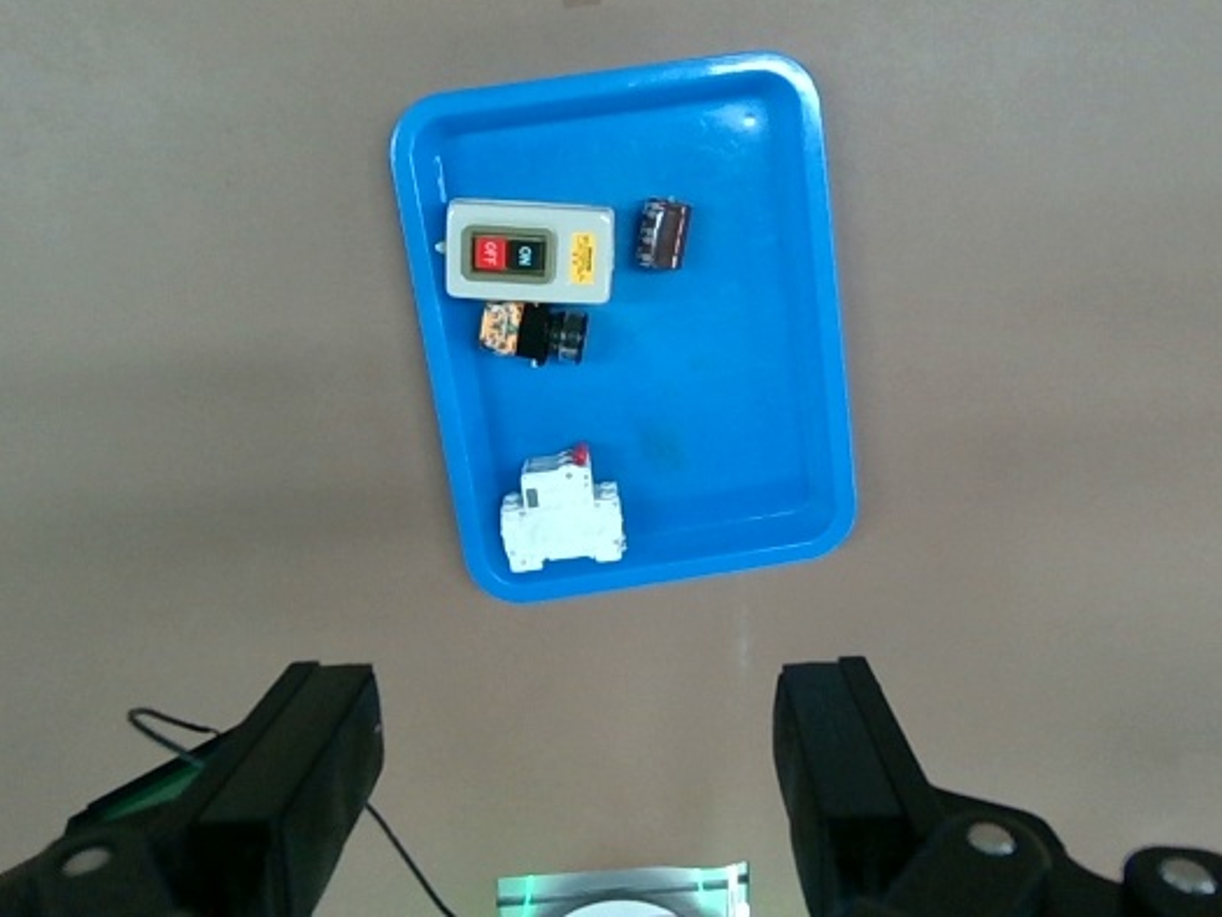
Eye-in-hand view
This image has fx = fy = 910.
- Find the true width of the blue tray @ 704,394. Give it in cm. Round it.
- 26 centimetres.
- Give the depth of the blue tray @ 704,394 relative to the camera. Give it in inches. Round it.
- 24 inches.
